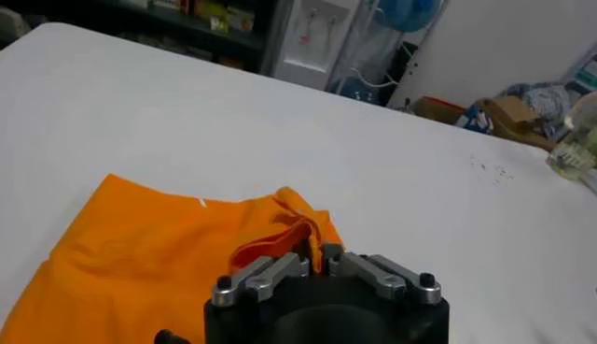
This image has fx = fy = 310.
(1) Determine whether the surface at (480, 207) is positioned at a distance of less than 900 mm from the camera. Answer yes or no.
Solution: yes
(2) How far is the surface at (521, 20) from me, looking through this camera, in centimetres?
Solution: I'd estimate 189.3 cm.
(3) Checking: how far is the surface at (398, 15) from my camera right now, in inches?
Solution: Looks like 57.4 in.
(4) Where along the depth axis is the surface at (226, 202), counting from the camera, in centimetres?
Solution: Roughly 35.0 cm.
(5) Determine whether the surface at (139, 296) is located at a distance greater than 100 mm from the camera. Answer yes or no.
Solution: yes
